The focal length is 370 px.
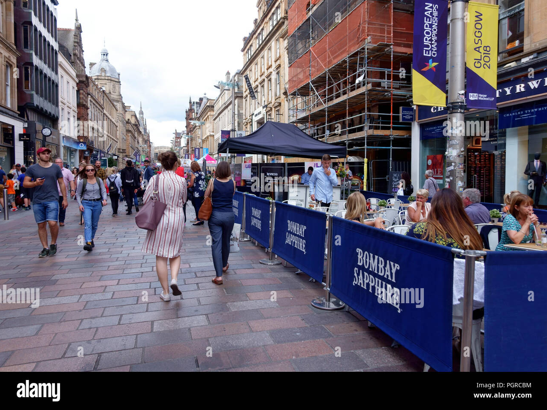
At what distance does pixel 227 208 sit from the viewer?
5.45 m

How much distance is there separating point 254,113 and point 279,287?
120 ft

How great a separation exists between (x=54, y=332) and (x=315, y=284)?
131 inches

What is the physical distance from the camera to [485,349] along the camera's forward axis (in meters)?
2.44

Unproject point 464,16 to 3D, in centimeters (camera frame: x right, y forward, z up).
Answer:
(343, 663, 338)

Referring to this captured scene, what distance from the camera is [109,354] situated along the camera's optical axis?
327cm

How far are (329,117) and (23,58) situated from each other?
70.5 ft

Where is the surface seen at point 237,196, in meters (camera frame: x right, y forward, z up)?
(-0.96, 9.84, 0.22)

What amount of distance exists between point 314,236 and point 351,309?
1.13 m

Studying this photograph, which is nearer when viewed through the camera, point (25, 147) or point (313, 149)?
point (313, 149)

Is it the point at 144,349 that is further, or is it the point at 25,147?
the point at 25,147

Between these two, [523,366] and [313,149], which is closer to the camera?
[523,366]

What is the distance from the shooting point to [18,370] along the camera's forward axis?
9.82ft

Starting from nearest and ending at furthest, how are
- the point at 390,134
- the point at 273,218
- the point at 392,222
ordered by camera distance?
the point at 273,218 < the point at 392,222 < the point at 390,134

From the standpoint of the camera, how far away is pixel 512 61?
11.4 metres

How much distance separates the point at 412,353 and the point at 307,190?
947 centimetres

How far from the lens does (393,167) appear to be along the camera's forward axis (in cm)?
1730

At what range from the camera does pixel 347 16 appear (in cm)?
1776

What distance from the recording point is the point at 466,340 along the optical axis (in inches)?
98.4

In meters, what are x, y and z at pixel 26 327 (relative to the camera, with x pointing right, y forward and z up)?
(-2.56, 3.85, -1.27)

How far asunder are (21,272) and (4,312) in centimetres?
183

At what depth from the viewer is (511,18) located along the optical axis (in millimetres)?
11611

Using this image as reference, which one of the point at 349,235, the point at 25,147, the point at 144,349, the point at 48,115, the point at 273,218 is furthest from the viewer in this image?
the point at 48,115
